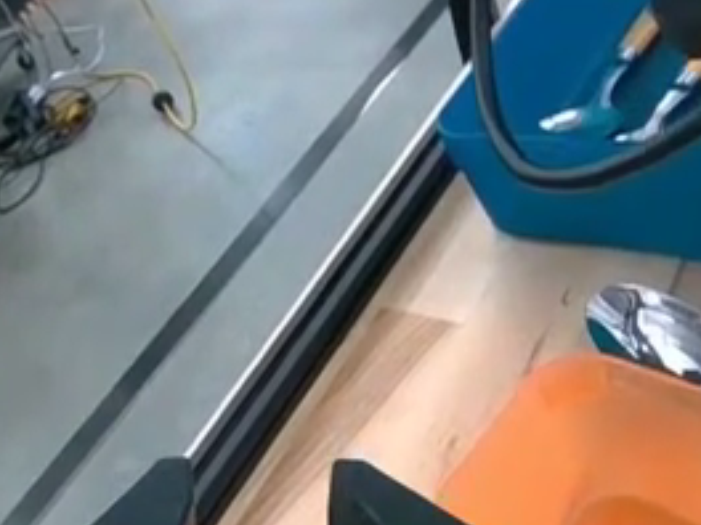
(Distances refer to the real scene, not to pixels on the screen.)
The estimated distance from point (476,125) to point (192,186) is 186 centimeters.
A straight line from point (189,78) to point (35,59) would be 91 centimeters long.
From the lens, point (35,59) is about 321 centimeters away.
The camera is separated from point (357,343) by 42 centimeters.
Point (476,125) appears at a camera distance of 43 centimeters.
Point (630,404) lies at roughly 29 centimeters from the camera.
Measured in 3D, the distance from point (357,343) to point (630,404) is 16 centimeters.
